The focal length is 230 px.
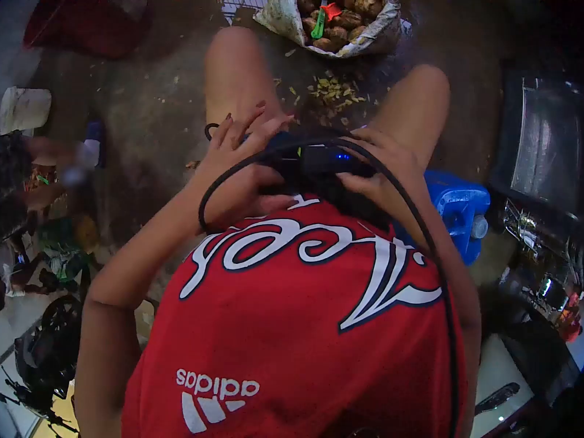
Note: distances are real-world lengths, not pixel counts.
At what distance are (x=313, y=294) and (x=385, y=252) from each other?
0.246 ft

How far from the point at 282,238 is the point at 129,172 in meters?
1.031

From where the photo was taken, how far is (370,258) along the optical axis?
0.540 feet

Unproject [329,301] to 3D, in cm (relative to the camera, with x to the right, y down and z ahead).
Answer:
(2.5, 5.2, 13.5)

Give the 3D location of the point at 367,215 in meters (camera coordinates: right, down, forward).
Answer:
(0.103, -0.005, 0.297)

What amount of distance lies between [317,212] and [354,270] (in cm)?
8.7

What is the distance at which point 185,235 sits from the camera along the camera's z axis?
0.221 metres

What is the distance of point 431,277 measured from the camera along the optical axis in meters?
0.155

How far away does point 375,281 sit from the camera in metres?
0.149

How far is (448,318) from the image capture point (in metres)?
0.135

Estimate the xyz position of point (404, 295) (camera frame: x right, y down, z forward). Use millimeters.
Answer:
(83, 55, 143)

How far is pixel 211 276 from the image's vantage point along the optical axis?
0.138 metres

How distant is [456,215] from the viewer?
55.0 cm

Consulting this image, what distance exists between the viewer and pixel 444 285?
0.151m

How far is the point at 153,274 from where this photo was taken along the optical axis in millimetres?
210
